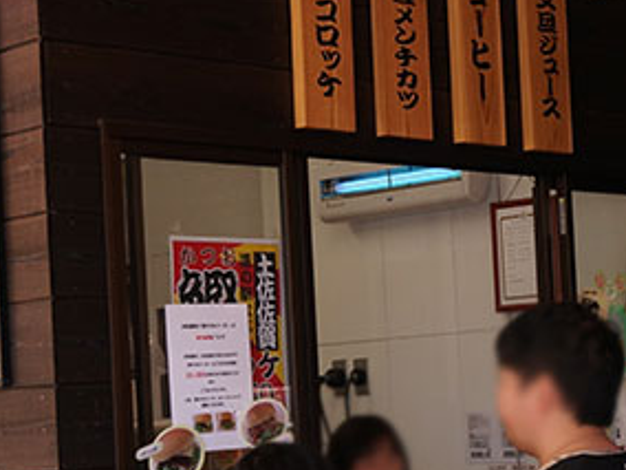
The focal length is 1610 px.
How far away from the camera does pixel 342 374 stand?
5386mm

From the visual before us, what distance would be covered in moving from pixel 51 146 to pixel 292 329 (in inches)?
28.9

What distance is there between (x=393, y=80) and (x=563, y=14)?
2.18 ft

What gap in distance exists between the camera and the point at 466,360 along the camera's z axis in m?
5.38

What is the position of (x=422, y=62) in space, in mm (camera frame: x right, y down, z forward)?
(273, -427, 4038)

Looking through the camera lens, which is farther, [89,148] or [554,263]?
[554,263]

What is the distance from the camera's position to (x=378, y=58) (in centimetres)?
395

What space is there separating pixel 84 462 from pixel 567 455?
3.95ft

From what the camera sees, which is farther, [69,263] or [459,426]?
[459,426]

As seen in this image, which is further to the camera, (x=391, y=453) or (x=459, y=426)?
(x=459, y=426)

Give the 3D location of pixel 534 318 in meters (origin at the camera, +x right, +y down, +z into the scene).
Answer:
(0.36, 0.14, 2.60)

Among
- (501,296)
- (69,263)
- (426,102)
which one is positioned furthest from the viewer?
(501,296)

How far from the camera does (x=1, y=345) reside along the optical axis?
3.46 metres

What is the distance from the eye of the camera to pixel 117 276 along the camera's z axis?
347cm

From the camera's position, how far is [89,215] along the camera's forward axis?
3.45 metres

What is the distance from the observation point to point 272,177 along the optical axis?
12.4 ft

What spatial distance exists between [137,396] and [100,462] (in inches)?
6.8

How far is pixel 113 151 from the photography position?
11.4 feet

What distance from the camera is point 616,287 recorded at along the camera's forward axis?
15.0 ft

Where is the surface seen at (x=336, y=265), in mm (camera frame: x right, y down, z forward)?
(81, 107, 5589)

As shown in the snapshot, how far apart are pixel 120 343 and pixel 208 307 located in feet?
0.87

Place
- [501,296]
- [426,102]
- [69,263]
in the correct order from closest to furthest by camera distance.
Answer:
[69,263] < [426,102] < [501,296]

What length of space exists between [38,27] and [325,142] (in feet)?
2.51
